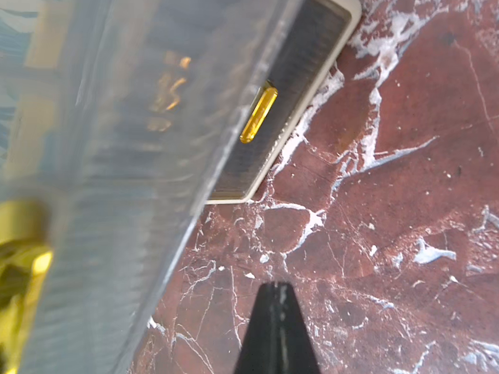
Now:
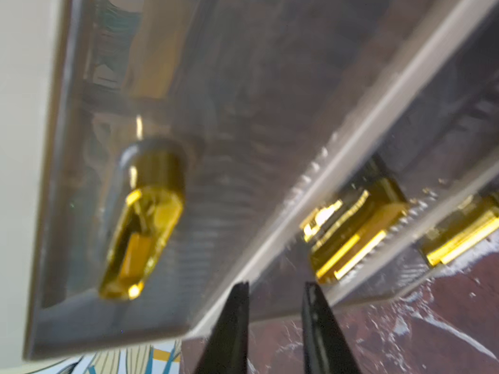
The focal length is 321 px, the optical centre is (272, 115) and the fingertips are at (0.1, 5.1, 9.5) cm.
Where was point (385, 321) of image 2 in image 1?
[250, 224]
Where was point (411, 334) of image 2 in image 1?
[264, 223]
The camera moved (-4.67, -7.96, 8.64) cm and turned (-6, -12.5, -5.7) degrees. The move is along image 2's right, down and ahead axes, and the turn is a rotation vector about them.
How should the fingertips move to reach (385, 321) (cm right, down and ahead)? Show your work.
Match in image 1: (250, 224)
Lens distortion: small
Corrected for the turn = (250, 224) rotated by (6, 12.5, 5.7) degrees = (311, 189)
Parallax in y = 189 - 321 = -132 px
Pixels from centre = 189 - 115 = 74 px
Depth = (focal length * move down - pixels from centre * move ahead) / parallax = (321 * (-7.96) - 74 * 8.64) / (-132) = (-2555.16 - 639.36) / (-132) = -3194.52 / (-132) = 24.2 cm
Right of the camera: about 8.6 cm
Down from the camera: about 14.5 cm
Offset = (right, down, depth) - fingertips = (8.6, 14.5, 24.2) - (0.1, 5.1, 9.5) = (8.5, 9.4, 14.7) cm
Between the fingers? no
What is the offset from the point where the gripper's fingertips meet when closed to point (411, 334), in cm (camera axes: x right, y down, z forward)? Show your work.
Match in image 1: (264, 223)
Lens distortion: small
Corrected for the turn = (264, 223) rotated by (6, 12.5, 5.7) degrees = (325, 190)
Parallax in y = 190 - 334 = -144 px
Pixels from centre = 190 - 115 = 75 px
Depth = (focal length * move down - pixels from centre * move ahead) / parallax = (321 * (-7.96) - 75 * 8.64) / (-144) = (-2555.16 - 648) / (-144) = -3203.16 / (-144) = 22.2 cm
Right of the camera: about 9.7 cm
Down from the camera: about 14.1 cm
Offset = (right, down, depth) - fingertips = (9.7, 14.1, 22.2) - (0.1, 5.1, 9.5) = (9.6, 9.0, 12.7) cm
Between the fingers? no
